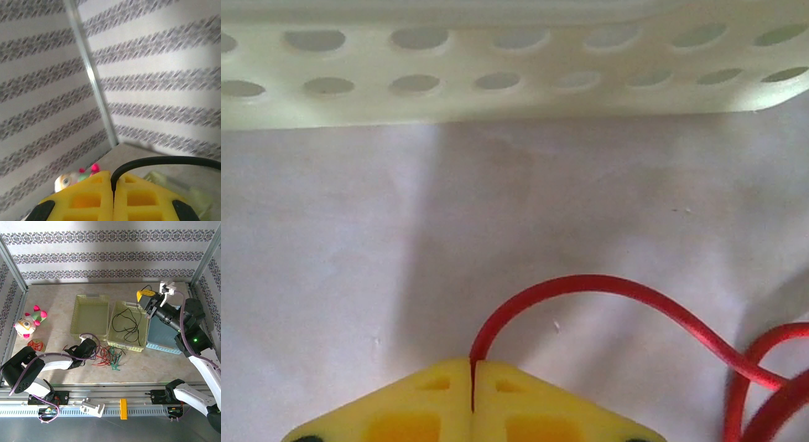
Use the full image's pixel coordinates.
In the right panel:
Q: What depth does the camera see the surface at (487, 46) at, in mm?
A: It's roughly 71 mm from the lens.
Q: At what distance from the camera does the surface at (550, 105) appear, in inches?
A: I'd estimate 4.0 in.
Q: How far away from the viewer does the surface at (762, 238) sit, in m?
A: Maybe 0.120 m.
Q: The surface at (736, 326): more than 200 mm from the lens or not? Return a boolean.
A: false
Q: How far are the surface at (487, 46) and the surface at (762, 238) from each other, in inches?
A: About 3.3 in.
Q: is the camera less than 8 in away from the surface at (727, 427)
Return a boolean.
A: true
